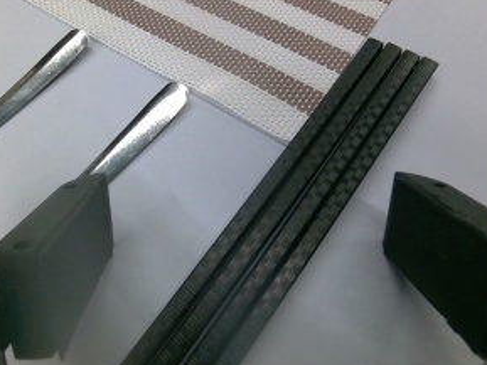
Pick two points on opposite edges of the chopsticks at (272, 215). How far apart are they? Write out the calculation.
True span ≈ 2.3 cm
Opposite edges: (249, 197), (316, 248)
Apparent span = sqrt((316 - 249)^2 + (248 - 197)^2) = 84 px
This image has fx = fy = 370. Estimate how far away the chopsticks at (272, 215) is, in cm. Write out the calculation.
Depth = focal length * true span / apparent span = 370 * 2.3 / 84 = 10.1 cm
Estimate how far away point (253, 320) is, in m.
0.088
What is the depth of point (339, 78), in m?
0.124
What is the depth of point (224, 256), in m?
0.097
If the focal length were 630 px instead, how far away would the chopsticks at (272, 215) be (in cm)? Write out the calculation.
Depth = focal length * true span / apparent span = 630 * 2.3 / 84 = 17.2 cm
